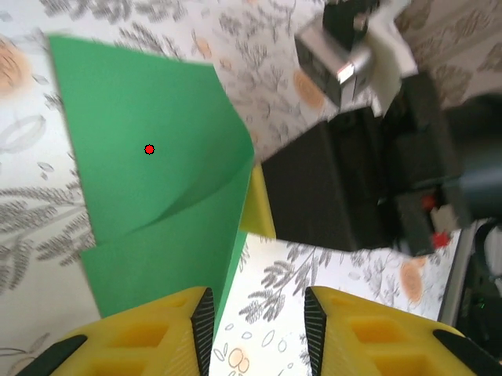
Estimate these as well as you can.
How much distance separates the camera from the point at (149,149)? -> 15.5 centimeters
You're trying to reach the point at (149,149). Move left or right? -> left
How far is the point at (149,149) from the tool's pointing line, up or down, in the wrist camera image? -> up: 2.2 centimeters
